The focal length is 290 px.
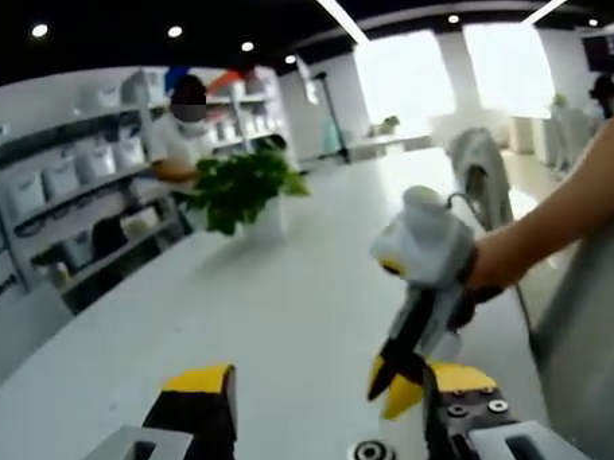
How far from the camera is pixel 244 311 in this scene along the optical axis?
532mm

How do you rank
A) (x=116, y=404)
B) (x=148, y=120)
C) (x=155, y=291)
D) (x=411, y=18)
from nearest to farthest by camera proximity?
(x=116, y=404)
(x=155, y=291)
(x=148, y=120)
(x=411, y=18)

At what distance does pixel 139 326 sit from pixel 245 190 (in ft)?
1.485

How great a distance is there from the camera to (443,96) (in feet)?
13.568

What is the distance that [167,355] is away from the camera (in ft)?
1.457

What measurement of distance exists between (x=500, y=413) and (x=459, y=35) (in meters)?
5.534

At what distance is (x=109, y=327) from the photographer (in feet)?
1.962

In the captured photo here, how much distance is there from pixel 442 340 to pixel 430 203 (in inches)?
4.24

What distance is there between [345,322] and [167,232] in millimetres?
2705

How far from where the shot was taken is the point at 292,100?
16.194ft

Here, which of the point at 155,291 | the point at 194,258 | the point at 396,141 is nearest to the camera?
the point at 155,291

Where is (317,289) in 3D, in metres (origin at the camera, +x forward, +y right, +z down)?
(0.538, 0.019, 0.114)

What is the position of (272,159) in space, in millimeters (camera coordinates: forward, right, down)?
(804, -99, -203)

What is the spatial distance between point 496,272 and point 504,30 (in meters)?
5.594

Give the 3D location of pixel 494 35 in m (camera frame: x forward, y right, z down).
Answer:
(3.289, 3.165, -3.398)

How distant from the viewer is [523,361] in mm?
233

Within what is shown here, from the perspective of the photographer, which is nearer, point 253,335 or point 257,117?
point 253,335

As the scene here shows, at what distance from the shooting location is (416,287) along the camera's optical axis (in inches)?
10.14

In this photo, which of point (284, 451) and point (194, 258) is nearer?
point (284, 451)

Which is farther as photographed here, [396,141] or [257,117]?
[257,117]

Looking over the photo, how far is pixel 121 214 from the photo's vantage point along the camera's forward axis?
93.51 inches

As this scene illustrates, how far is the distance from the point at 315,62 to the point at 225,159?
4.960 m

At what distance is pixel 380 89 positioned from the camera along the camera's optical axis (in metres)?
4.530
